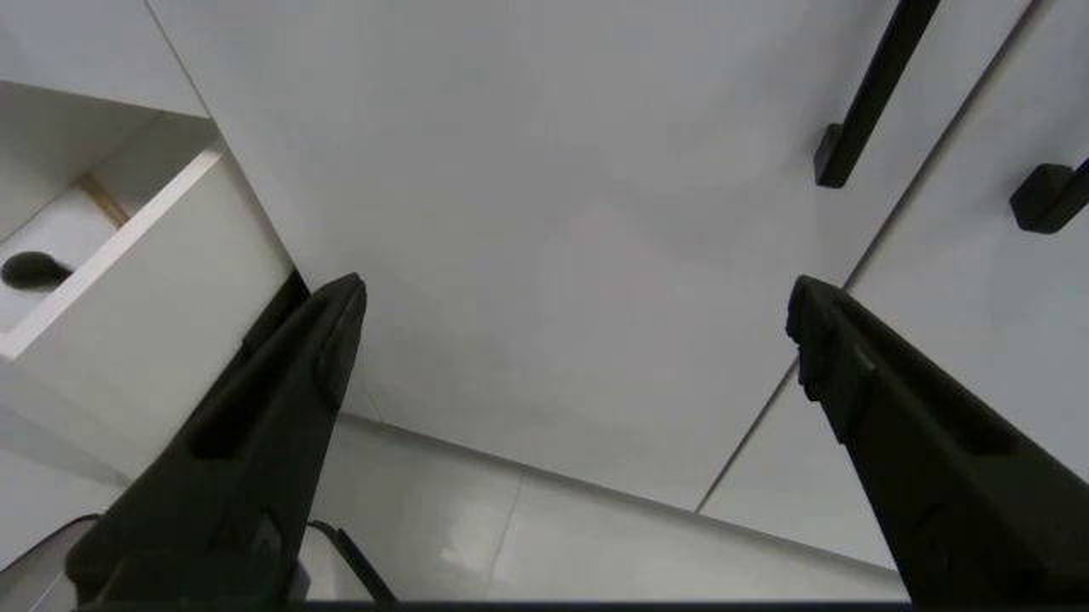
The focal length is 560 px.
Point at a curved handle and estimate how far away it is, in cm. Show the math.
Position in the image: (1049, 198)
Edges: (1047, 163), (1053, 231)
Size in pixels = sqrt((1053 - 1047)^2 + (231 - 163)^2) = 68 px
True size ≈ 2.8 cm
Distance from the camera = focal length * true size / size in pixels = 560 * 2.8 / 68 = 23.1 cm
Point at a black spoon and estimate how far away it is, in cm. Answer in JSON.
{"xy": [31, 271], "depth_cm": 50.9}
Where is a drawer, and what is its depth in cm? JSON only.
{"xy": [119, 342], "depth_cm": 35.3}
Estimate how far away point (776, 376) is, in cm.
38.2
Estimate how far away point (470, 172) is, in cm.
32.2
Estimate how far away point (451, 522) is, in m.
0.74
